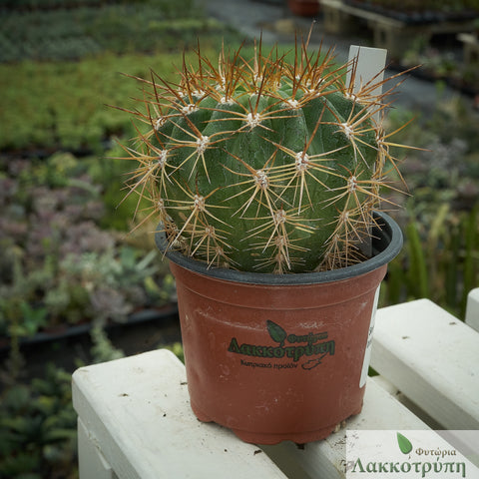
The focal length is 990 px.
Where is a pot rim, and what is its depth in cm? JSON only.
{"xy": [378, 259], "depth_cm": 56.0}
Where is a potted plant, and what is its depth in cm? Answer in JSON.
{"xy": [269, 234], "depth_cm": 54.6}
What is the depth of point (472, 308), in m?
0.713
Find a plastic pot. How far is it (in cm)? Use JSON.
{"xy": [280, 343], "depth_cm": 56.5}
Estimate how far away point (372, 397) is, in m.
0.629
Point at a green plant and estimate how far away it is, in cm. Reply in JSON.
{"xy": [263, 160], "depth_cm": 53.2}
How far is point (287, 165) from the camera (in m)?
0.526
